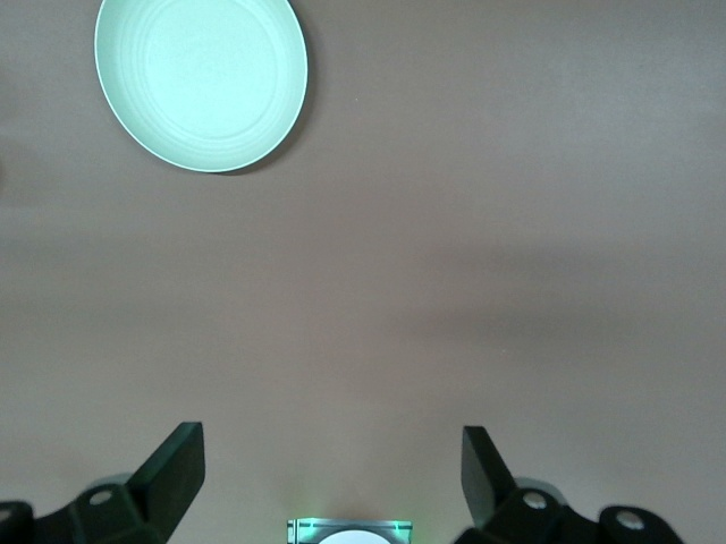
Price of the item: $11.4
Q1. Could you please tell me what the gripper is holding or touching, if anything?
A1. The gripper isn't holding or touching anything.

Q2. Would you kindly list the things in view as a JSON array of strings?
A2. ["pale green plate", "two black gripper fingers", "clear-edged object with a white rounded part", "greyish-beige surface"]

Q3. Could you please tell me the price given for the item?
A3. $11.4

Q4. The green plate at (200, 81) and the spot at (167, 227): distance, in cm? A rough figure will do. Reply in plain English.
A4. A straight line from the green plate at (200, 81) to the spot at (167, 227) would be 18 centimeters long.

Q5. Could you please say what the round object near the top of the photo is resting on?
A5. A plain greyish-beige surface

